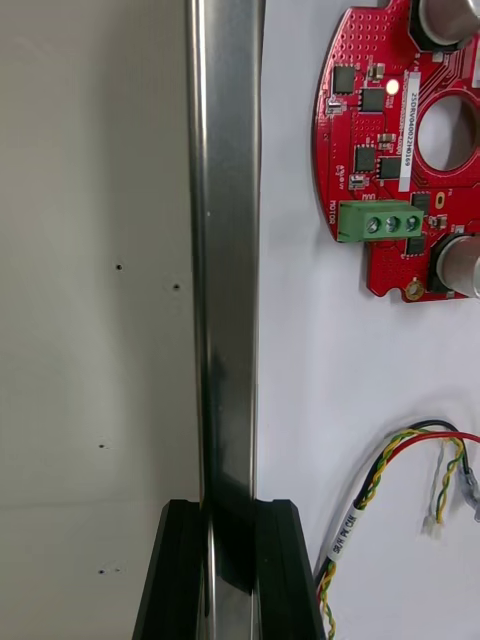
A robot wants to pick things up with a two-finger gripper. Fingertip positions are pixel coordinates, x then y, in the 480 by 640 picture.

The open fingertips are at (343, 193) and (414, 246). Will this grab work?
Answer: No

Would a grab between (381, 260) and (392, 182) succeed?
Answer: Yes

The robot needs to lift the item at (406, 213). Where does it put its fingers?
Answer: [[378, 270], [381, 167]]

